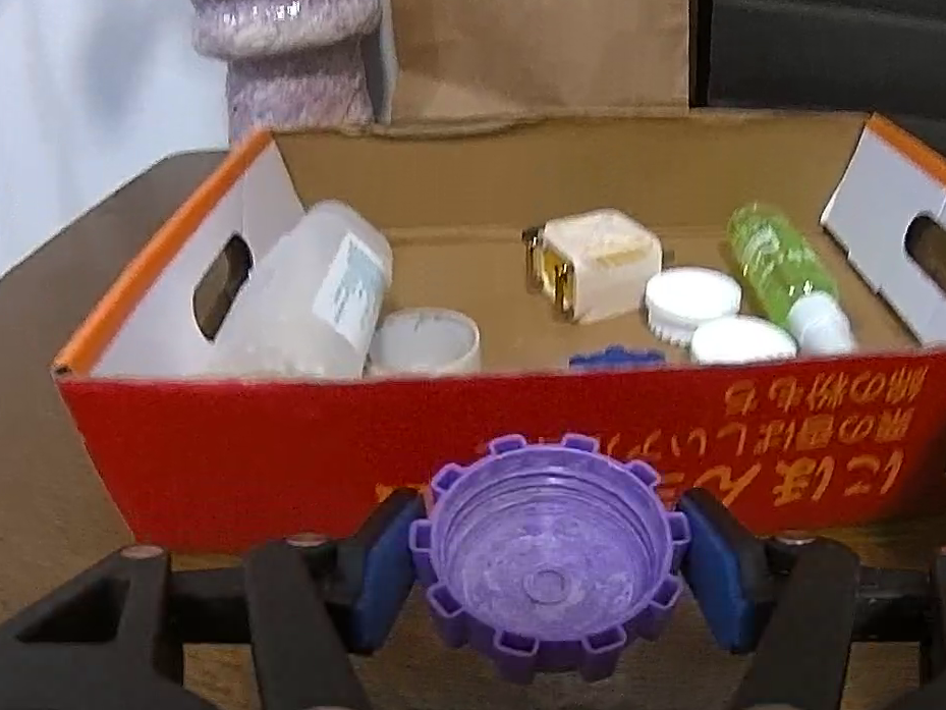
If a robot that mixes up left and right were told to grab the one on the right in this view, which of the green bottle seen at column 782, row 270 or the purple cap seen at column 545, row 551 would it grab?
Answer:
The purple cap
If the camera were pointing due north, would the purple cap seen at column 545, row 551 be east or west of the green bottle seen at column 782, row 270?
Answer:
West
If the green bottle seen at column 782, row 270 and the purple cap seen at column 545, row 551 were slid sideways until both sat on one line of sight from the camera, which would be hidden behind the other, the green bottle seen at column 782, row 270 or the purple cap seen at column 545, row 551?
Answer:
The green bottle
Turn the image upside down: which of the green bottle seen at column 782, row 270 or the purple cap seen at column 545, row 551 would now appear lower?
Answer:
The green bottle
